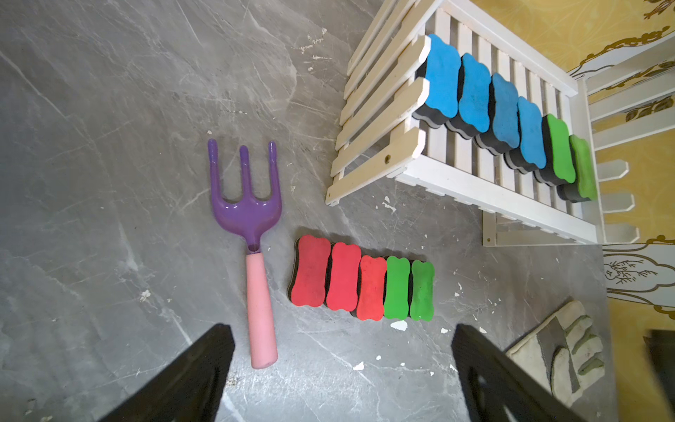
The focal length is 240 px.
1. Should the end effector go left or right so it's aligned with the purple garden fork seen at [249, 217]?
left
2. Q: lateral offset of the red eraser seen at [343, 298] from the end effector's fingertips.
right: 0.005 m
3. How far is it, along the gripper's heading, from the fingertips to the red eraser seen at [343, 298]?
0.134 m
